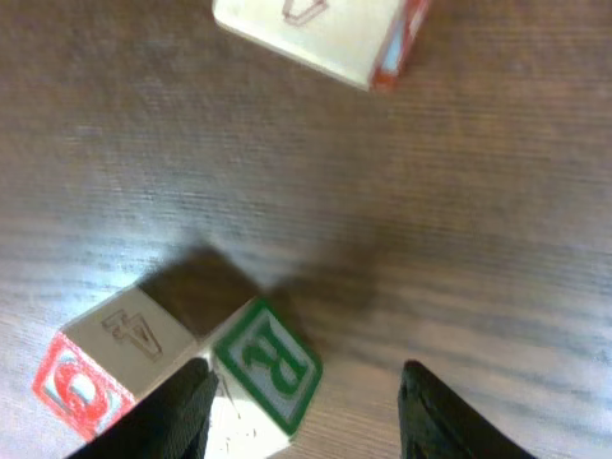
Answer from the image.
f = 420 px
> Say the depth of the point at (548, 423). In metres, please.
0.107 metres
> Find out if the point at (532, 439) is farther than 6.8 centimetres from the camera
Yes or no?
yes
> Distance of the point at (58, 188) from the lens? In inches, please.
5.4 inches
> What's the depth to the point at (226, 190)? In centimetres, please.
11.7 centimetres
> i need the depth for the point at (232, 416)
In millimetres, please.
99 millimetres
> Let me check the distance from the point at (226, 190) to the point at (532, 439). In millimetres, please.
106 millimetres
